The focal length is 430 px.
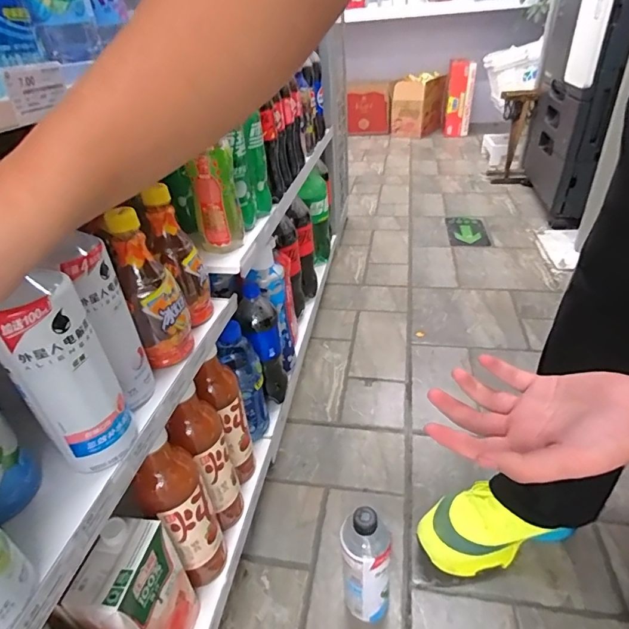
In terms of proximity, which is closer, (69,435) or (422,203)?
(69,435)

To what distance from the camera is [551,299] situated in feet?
4.102

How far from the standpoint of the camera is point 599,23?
4.369 ft

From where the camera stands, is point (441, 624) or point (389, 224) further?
point (389, 224)

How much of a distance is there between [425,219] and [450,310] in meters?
0.702

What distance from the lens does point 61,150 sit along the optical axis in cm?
24.1

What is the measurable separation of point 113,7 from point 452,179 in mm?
2142

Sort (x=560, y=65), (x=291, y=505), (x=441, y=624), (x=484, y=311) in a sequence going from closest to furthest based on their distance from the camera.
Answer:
(x=441, y=624), (x=291, y=505), (x=484, y=311), (x=560, y=65)

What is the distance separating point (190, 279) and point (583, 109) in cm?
153.5

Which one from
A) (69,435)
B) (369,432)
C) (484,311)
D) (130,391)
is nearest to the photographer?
(69,435)

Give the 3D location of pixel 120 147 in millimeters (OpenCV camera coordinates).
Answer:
(-114, -98, 250)

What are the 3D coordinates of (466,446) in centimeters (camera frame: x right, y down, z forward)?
(12.3, 10.7, 34.5)

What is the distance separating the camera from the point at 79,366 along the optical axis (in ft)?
1.112

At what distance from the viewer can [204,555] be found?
1.849 feet

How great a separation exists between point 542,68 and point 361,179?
0.979 metres

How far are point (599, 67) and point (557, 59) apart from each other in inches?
16.31

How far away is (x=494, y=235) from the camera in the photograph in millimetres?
1642

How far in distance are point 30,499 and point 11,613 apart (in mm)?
105

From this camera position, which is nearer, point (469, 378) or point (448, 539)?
point (469, 378)

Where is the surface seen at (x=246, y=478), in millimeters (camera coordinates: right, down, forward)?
(-114, 276, 720)

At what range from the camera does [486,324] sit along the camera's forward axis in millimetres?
1197

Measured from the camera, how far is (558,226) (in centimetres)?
164.2

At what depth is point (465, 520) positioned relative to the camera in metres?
0.662
